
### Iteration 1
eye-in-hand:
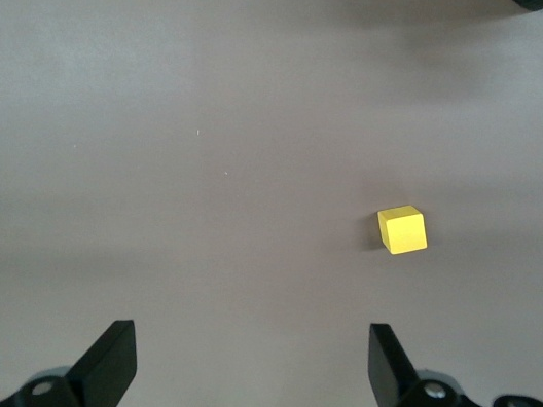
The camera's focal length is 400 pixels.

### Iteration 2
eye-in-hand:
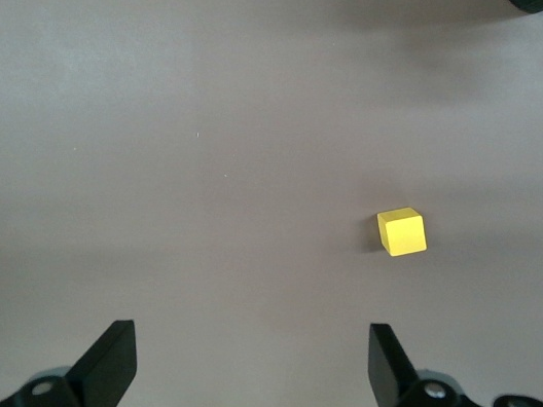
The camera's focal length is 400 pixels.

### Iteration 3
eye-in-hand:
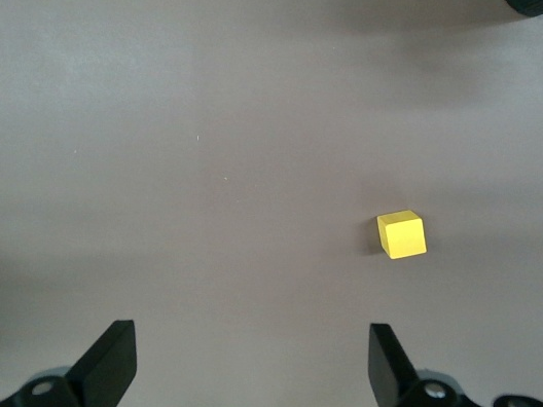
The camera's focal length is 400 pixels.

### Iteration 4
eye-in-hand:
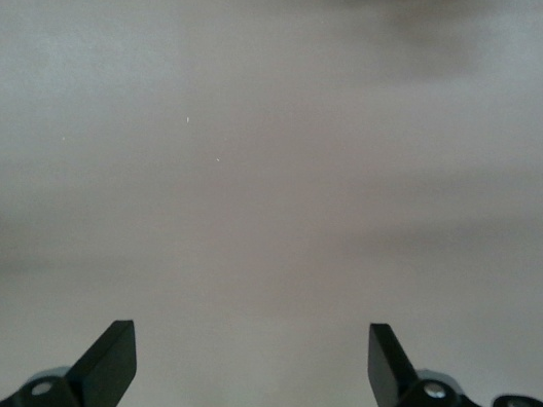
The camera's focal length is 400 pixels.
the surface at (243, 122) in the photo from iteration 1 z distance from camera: 54 centimetres
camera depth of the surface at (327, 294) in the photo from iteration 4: 61 centimetres
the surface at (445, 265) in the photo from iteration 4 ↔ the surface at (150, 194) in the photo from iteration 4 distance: 45 centimetres
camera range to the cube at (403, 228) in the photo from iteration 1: 52 centimetres
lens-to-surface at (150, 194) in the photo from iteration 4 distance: 57 centimetres
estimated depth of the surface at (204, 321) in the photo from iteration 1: 62 centimetres
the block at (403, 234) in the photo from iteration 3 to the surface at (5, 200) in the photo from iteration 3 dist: 57 centimetres
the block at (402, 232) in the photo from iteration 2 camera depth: 53 centimetres
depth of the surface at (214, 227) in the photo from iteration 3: 58 centimetres
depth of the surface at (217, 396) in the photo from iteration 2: 65 centimetres
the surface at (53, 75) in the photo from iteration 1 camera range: 54 centimetres
